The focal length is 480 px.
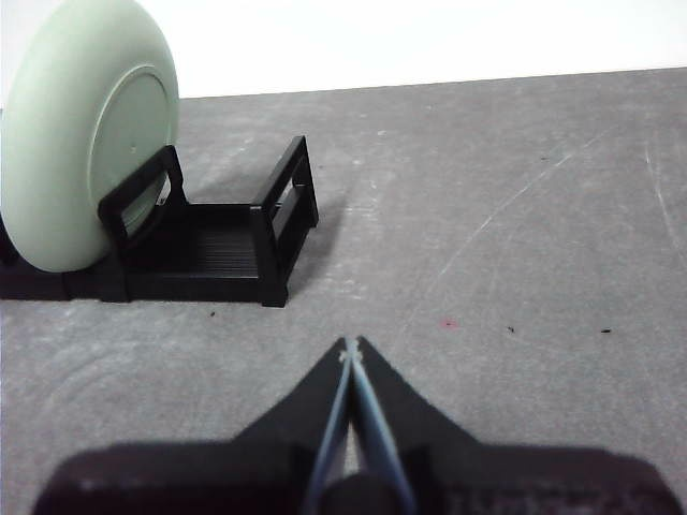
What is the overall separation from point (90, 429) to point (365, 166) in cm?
34.5

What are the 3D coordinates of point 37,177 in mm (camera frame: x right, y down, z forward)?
(-173, -43, 266)

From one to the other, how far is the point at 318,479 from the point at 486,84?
27.86 inches

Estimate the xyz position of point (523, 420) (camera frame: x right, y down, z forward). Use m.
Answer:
(0.085, 0.081, 0.240)

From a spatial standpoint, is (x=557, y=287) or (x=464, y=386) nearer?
(x=464, y=386)

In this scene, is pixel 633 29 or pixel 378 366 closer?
pixel 378 366

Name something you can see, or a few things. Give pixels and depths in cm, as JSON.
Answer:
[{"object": "rack", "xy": [215, 252], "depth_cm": 38.5}, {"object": "green plate", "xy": [81, 146], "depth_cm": 28.0}]

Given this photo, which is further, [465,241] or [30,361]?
[465,241]

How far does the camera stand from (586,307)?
30.0 cm

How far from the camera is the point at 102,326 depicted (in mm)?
332

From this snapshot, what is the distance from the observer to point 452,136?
54.8 centimetres

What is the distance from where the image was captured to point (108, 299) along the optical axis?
0.354 metres

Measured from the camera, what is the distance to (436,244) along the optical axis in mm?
374

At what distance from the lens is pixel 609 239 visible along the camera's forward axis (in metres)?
0.354

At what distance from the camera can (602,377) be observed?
25.6cm

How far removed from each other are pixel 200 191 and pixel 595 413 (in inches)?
15.94

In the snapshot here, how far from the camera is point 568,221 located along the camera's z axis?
0.380m

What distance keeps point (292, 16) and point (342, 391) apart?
722 mm
